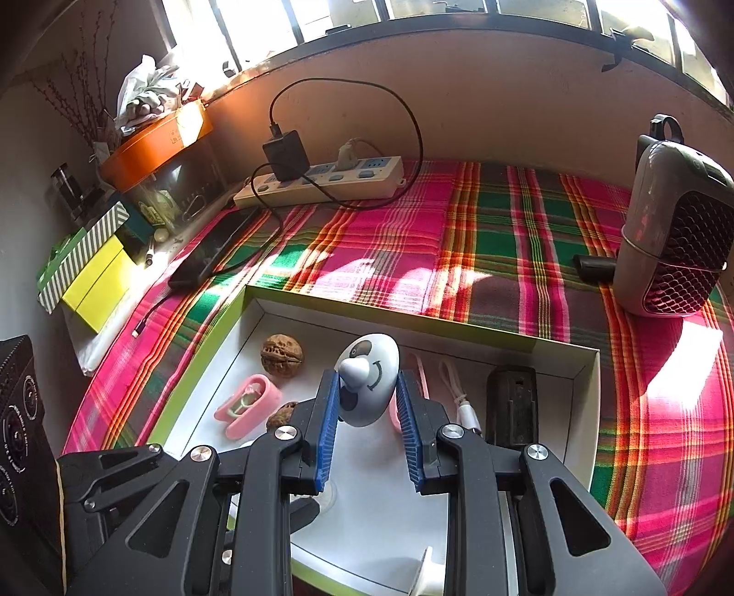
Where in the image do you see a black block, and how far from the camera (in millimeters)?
(512,408), 115 millimeters

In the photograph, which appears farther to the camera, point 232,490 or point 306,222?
point 306,222

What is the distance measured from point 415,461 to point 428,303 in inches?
5.49

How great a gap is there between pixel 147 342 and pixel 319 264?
0.230 m

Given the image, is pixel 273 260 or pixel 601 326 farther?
pixel 273 260

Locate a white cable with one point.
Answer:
(459, 394)

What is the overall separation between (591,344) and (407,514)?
0.514 ft

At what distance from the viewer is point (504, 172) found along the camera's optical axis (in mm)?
303

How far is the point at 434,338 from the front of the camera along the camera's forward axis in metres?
0.157

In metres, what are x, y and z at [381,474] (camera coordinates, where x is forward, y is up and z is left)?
(0.133, -0.090, -0.009)

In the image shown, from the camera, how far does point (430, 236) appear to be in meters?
0.247

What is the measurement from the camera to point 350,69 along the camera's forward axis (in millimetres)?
290

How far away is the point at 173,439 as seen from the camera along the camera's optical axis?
0.151 meters

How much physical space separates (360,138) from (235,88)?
10.92 inches

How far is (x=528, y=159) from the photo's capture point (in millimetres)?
299

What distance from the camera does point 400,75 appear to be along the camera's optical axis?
27.8 centimetres

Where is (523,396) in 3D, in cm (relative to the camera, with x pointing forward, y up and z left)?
(11.9, -4.4, -7.9)

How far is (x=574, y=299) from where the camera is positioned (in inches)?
6.66

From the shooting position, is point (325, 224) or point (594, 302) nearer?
point (594, 302)
